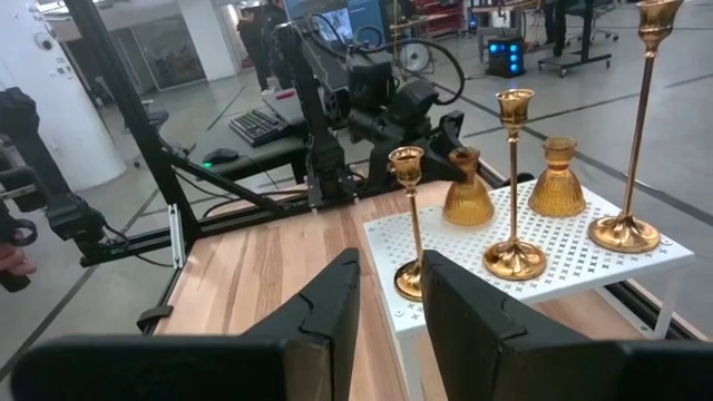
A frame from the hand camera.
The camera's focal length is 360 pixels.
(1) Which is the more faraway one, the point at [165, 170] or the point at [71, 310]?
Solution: The point at [71, 310].
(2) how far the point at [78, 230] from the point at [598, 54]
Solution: Roughly 5.739 m.
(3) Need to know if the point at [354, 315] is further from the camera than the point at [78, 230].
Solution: No.
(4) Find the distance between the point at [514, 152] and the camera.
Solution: Roughly 0.396 m.
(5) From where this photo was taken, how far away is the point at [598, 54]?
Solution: Roughly 4.658 m.
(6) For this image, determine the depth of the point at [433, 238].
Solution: Roughly 0.485 m.
